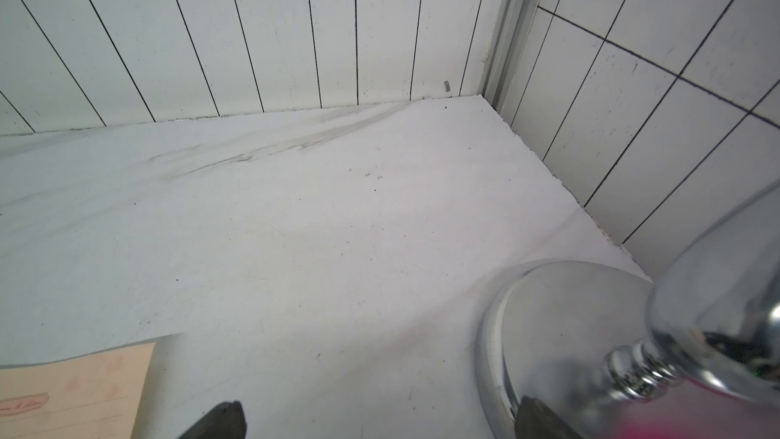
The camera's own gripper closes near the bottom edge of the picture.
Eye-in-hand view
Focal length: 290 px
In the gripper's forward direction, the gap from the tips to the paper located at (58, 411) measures four centimetres.
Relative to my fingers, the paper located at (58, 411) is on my left.
